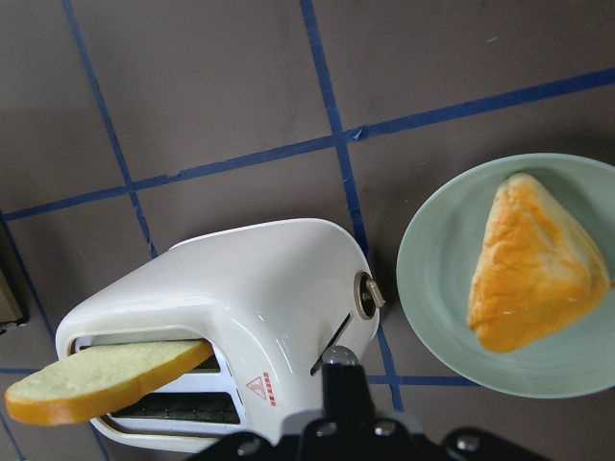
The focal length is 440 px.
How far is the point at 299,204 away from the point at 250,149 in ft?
0.224

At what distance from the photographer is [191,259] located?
375 millimetres

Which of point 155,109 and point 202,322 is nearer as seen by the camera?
point 202,322

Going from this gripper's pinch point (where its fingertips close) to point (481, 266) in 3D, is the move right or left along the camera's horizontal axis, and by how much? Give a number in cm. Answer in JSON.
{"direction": "right", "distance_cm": 11.4}

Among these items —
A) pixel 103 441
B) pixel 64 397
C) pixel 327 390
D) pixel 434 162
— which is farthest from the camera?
pixel 103 441

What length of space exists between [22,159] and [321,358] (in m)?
0.463

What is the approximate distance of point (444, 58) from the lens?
0.325 meters

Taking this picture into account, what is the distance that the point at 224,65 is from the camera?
393mm

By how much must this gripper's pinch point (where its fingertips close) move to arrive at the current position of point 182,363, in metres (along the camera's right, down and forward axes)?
(-0.093, 0.025, 0.119)

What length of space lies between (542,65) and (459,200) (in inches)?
4.26

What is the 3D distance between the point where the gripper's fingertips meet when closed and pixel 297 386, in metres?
0.122

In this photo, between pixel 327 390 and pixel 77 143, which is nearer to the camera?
pixel 327 390

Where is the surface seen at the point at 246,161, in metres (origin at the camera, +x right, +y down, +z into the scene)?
(-0.063, -0.062, 0.418)

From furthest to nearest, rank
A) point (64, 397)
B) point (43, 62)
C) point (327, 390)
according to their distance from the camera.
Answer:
1. point (43, 62)
2. point (64, 397)
3. point (327, 390)

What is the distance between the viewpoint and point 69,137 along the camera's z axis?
1.613 feet

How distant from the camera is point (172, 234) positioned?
48.3 cm

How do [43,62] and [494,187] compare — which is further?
[43,62]

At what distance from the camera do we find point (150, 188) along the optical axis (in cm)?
47.3

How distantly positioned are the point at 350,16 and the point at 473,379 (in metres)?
0.310

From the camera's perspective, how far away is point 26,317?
64.5 cm

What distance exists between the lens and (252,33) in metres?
0.373

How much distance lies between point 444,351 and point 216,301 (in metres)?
0.210

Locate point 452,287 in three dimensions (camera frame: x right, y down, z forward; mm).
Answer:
(119, 51, 380)

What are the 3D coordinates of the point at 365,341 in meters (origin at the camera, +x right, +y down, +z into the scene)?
(0.044, 0.096, 0.373)

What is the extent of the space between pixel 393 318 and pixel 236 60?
0.891 feet

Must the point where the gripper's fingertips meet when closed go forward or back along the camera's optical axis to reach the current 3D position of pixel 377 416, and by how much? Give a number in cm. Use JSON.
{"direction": "back", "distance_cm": 4.1}

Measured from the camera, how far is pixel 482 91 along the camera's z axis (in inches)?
12.69
